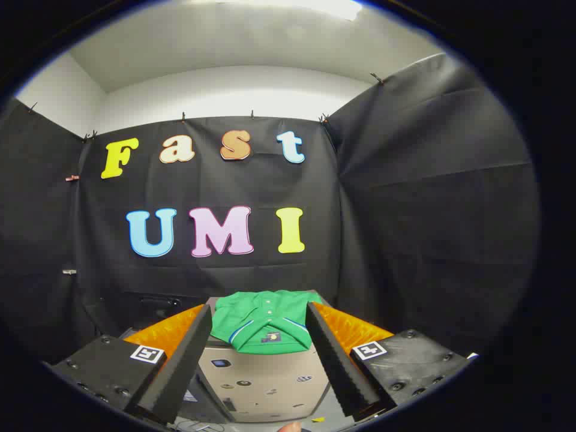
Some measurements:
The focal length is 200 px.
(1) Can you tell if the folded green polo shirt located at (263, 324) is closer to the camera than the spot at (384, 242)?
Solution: yes
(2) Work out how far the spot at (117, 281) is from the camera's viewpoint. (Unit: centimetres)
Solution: ~88.0 cm
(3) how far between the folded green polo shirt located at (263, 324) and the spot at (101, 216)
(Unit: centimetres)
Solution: ~138.3 cm
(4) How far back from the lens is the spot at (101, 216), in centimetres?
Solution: ~92.0 cm
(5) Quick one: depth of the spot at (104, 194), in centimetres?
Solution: ~95.3 cm
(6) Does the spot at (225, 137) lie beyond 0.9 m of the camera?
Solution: yes
